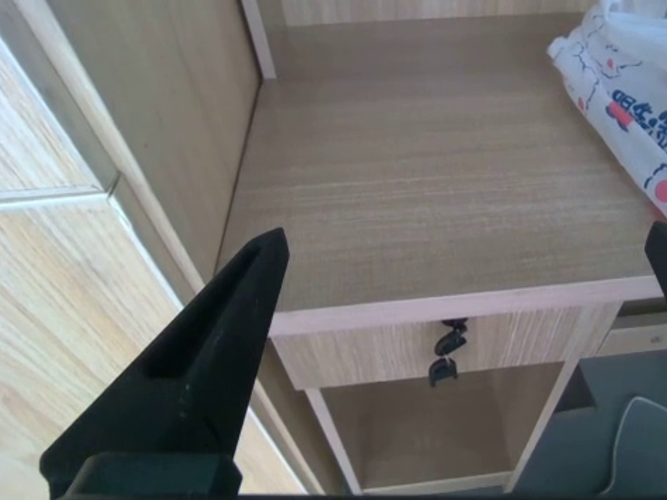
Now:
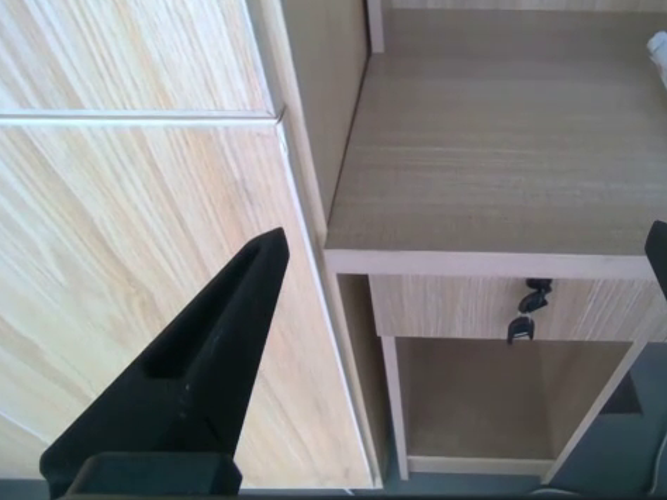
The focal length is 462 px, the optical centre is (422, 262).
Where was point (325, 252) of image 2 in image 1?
hidden
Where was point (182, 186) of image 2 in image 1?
[11, 275]
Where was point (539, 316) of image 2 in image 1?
[461, 353]
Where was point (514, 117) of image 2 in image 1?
[417, 140]
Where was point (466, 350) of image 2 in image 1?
hidden
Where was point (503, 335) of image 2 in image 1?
[427, 375]
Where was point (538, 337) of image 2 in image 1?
[466, 370]
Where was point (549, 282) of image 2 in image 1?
[464, 321]
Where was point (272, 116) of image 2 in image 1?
[99, 190]
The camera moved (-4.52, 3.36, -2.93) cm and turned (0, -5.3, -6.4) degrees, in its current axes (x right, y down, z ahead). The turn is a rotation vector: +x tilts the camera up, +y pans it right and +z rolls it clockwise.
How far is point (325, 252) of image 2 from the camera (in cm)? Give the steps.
In image 1: hidden, so can't triangulate
Depth: about 35.6 cm
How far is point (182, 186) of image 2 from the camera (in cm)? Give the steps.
In image 1: (11, 275)
Lens distortion: small
Corrected for the turn = (11, 275) rotated by (0, 5.3, 6.4) degrees = (83, 234)
Disparity in x = 83 - 182 = -99 px
Pixels from centre = 83 - 422 = -339 px
Depth = (focal length * move right - pixels from centre * move ahead) / disparity = (462 * (-4.52) - (-339) * (-2.93)) / (-99) = (-2088.24 - 993.27) / (-99) = -3081.51 / (-99) = 31.1 cm
